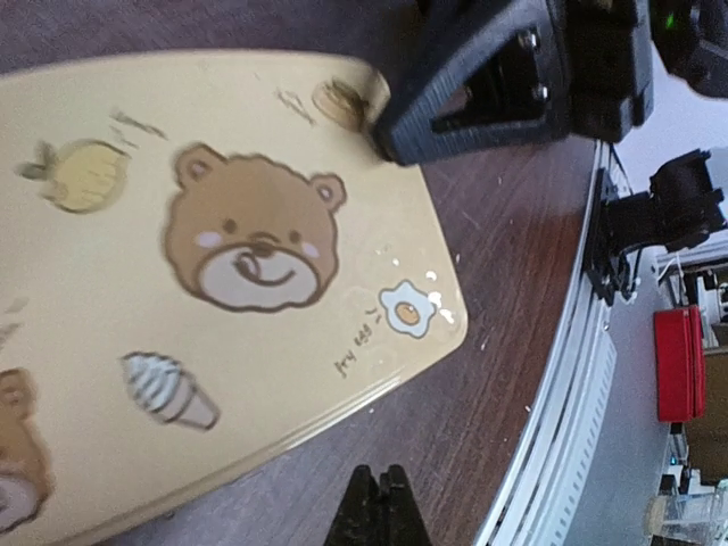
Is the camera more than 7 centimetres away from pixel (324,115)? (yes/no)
yes
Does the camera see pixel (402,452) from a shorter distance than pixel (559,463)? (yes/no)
yes
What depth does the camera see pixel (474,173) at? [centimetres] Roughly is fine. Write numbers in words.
twenty-five centimetres
